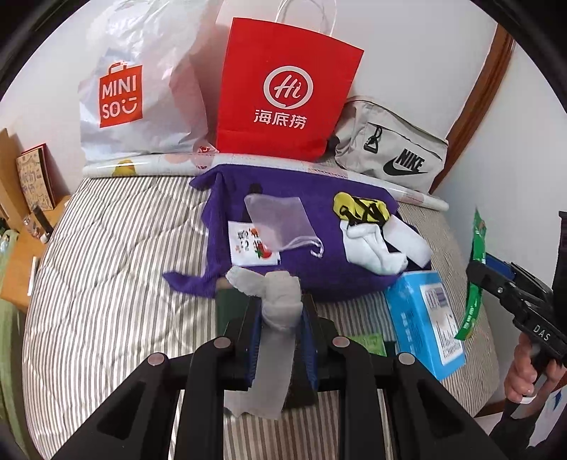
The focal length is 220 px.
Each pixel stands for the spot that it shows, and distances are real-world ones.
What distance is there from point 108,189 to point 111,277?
176 millimetres

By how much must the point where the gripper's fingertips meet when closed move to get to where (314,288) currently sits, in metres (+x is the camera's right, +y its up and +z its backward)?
(0.038, -0.013, -0.107)

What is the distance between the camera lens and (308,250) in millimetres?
300

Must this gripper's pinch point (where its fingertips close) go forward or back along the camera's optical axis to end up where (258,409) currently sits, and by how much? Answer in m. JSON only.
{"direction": "back", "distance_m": 0.038}

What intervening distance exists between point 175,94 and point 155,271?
0.844ft

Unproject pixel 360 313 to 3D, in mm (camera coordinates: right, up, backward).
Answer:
(109, -92, -273)

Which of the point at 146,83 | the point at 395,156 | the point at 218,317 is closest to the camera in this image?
the point at 218,317

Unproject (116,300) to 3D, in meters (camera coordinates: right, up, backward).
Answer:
(-0.193, -0.065, -0.198)

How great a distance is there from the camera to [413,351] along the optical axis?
0.221 meters

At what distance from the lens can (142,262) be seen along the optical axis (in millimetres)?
237

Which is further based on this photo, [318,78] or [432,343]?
[318,78]

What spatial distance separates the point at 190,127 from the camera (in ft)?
1.015

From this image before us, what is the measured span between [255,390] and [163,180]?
35.1cm

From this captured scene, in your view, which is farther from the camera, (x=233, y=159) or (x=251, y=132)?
(x=251, y=132)

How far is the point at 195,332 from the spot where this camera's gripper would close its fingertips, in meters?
0.134

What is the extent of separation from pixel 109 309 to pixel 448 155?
3.117ft

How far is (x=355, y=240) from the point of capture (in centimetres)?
32.6

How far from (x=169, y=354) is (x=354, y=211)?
32.5 cm

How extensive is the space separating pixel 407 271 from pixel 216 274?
0.868 feet

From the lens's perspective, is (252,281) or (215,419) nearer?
(215,419)

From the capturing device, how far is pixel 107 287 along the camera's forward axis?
0.203 meters

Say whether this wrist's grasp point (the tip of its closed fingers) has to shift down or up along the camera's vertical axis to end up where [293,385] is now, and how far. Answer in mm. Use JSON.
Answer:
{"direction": "down", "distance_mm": 76}

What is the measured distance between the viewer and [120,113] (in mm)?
215

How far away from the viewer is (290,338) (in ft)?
0.341

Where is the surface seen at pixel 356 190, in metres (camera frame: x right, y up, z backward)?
(0.146, 0.107, -0.390)

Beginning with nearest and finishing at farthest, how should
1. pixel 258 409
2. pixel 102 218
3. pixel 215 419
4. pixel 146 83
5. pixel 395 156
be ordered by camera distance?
pixel 215 419 → pixel 258 409 → pixel 146 83 → pixel 102 218 → pixel 395 156

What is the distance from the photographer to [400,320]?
0.254 metres
